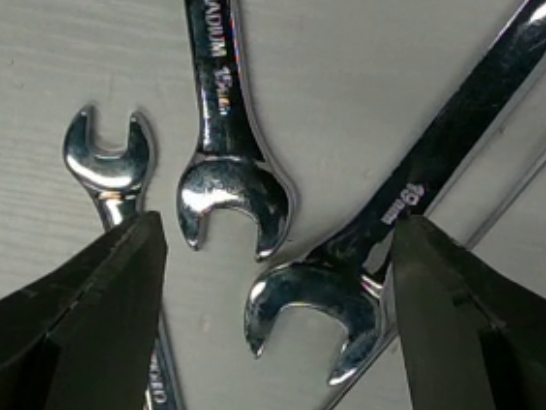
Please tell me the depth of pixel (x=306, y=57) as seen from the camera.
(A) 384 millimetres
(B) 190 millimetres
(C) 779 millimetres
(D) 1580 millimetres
B
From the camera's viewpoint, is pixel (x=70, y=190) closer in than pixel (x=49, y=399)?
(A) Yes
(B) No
B
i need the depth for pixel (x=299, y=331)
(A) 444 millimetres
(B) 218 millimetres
B
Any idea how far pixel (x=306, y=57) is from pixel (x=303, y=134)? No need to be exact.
20 millimetres
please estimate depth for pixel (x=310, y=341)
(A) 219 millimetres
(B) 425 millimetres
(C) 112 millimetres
A
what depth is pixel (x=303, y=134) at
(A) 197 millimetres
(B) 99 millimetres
A
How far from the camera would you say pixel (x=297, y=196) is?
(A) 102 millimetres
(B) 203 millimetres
B
